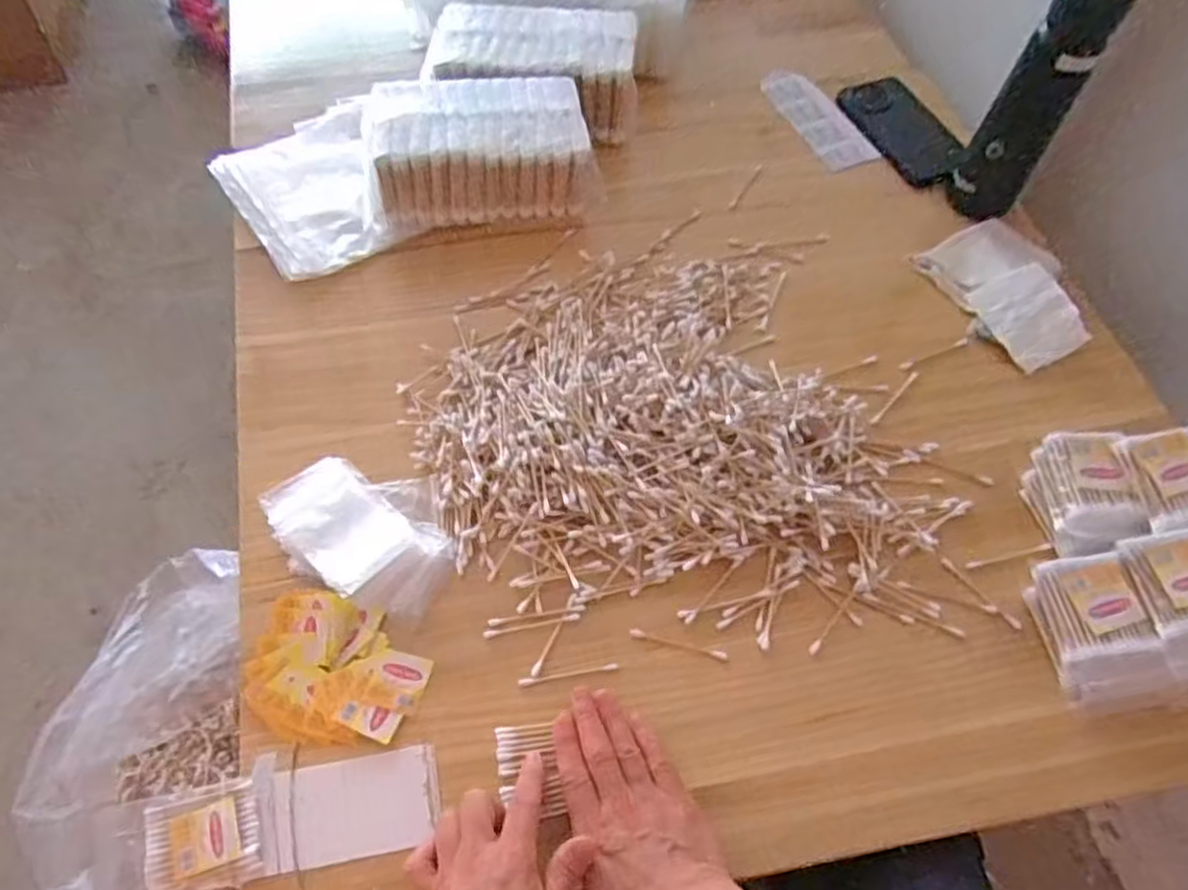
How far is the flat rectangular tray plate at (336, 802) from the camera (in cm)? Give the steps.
Endpoints: (257, 815), (439, 796)
Actual size ≈ 11.4 cm
Apparent size = sqrt((439 - 257)^2 + (815 - 796)^2) = 183 px
Focal length ≈ 740 px
Distance = focal length * actual size / apparent size = 740 * 11.4 / 183 = 46.1 cm
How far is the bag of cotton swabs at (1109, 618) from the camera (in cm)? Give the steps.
Endpoints: (1066, 558), (1127, 701)
Actual size ≈ 9.8 cm
Apparent size = sqrt((1127 - 1066)^2 + (701 - 558)^2) = 155 px
Distance = focal length * actual size / apparent size = 740 * 9.8 / 155 = 46.8 cm
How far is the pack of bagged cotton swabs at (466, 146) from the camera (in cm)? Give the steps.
Endpoints: (368, 162), (593, 143)
Actual size ≈ 20.4 cm
Apparent size = sqrt((593 - 368)^2 + (162 - 143)^2) = 226 px
Distance = focal length * actual size / apparent size = 740 * 20.4 / 226 = 66.8 cm
